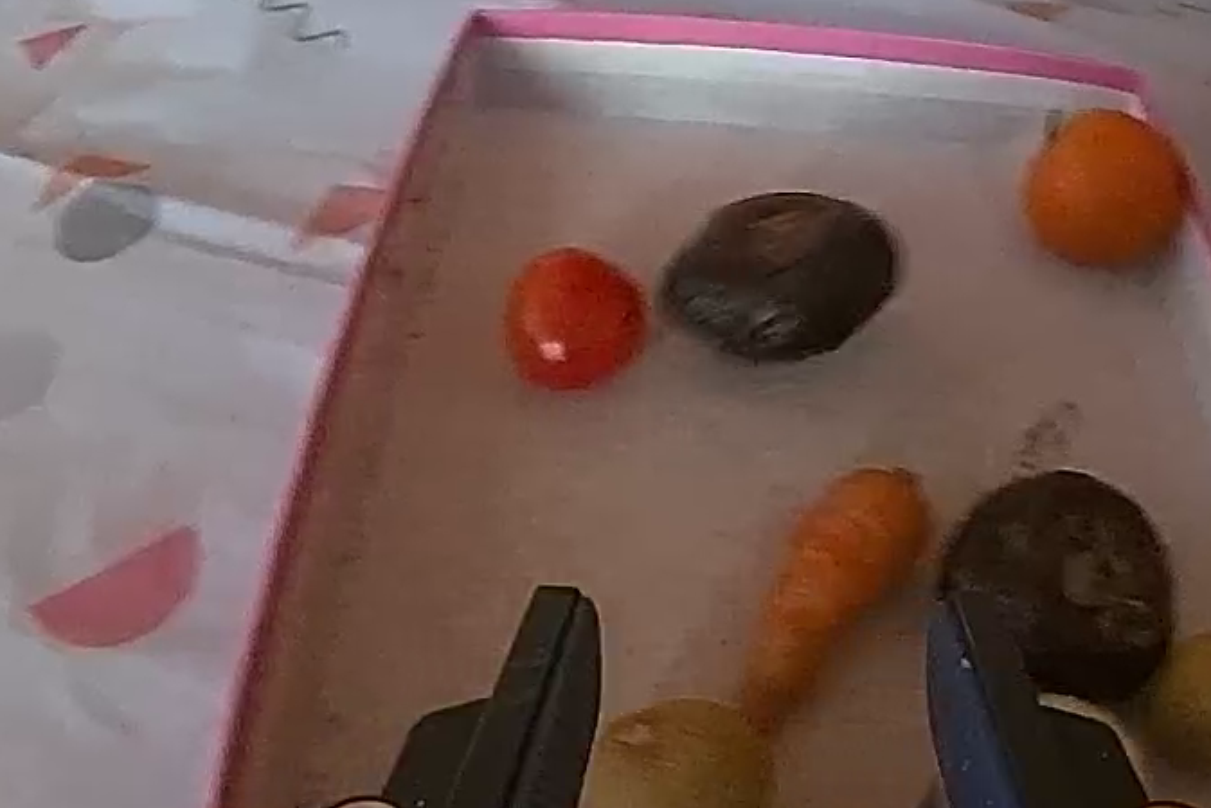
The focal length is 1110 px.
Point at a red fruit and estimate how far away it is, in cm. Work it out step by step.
Location: (571, 310)
Endpoints: (504, 319), (645, 319)
Span in pixels = 645 - 504 = 141 px
Physical span ≈ 2.8 cm
Depth = focal length × physical span / span in pixels = 1110 × 2.8 / 141 = 22.0 cm
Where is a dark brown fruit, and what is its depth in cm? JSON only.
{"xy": [1060, 553], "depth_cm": 18.3}
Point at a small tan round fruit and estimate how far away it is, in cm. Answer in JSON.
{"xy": [681, 781], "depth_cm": 15.2}
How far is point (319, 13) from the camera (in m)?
0.314
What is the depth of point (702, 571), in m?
0.201
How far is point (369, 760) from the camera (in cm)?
16.7
